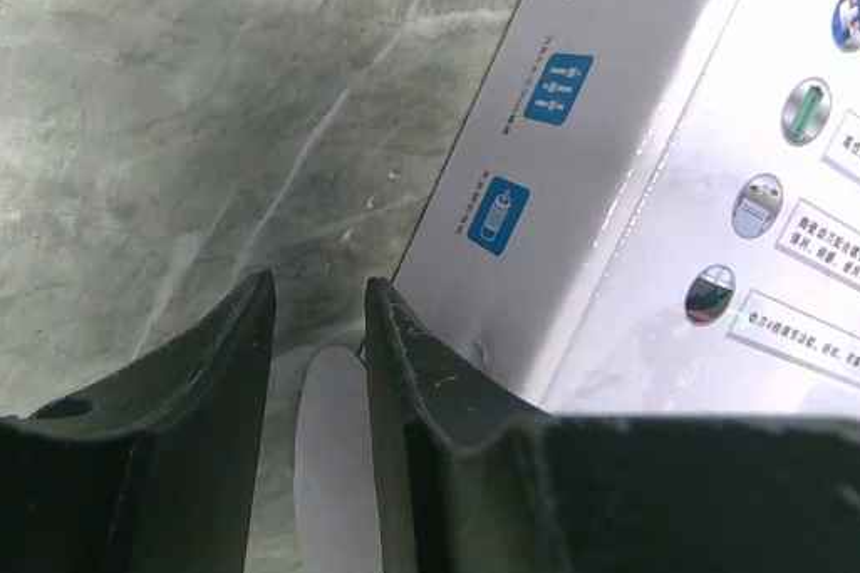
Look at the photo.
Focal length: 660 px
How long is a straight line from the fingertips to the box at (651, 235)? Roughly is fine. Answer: I estimate 7 centimetres.
